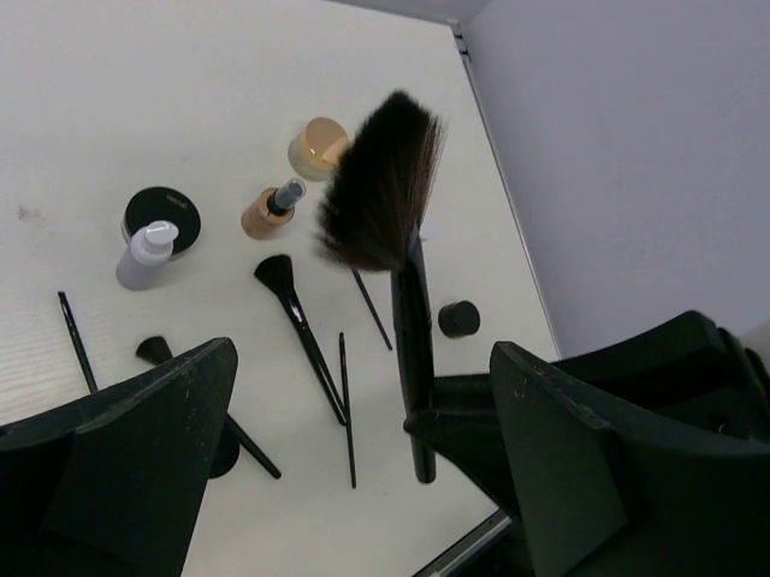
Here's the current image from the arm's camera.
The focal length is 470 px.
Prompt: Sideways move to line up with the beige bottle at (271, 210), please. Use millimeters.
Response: Left by 97 mm.

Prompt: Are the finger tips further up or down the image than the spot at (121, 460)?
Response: Up.

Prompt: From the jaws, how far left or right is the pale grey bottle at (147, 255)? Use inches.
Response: Left by 6.4 in.

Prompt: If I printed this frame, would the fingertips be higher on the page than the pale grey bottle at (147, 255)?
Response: No.

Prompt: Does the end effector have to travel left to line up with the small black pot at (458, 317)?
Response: No.

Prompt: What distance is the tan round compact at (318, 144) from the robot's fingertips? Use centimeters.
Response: 39.2 cm.

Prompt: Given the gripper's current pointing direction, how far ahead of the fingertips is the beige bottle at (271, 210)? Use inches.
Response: 10.0 in.

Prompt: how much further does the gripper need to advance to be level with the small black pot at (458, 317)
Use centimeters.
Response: 26.7 cm.

